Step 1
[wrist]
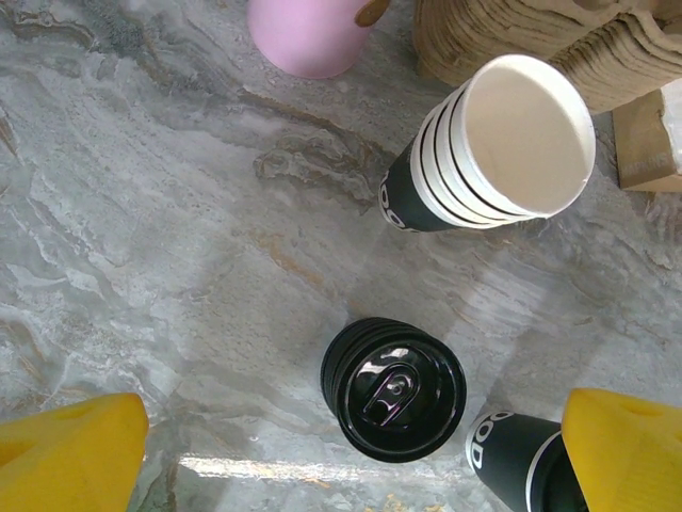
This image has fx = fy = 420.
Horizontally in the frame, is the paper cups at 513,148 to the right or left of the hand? right
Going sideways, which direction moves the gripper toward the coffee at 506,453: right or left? right
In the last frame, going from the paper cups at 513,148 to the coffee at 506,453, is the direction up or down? down
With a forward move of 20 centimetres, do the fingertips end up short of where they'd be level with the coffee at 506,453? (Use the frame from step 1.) no
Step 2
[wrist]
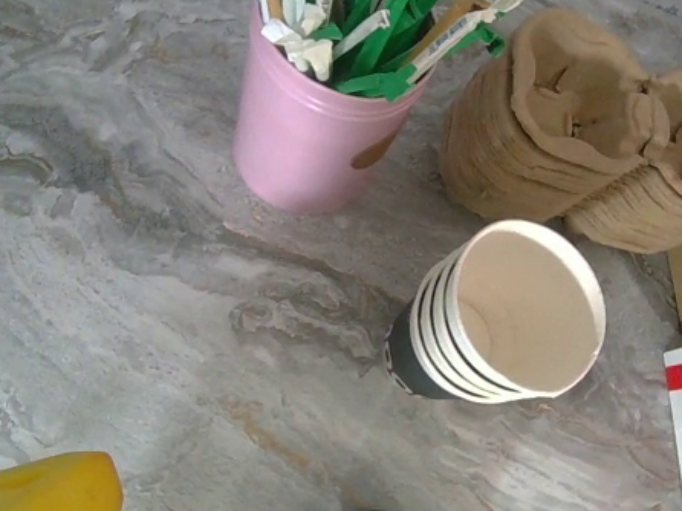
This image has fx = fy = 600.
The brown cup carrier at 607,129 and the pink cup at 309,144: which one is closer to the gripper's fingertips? the pink cup
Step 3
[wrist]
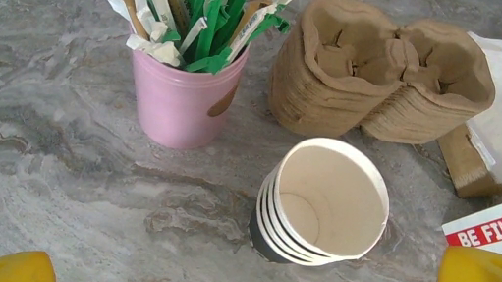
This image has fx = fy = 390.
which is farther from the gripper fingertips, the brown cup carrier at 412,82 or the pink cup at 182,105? the brown cup carrier
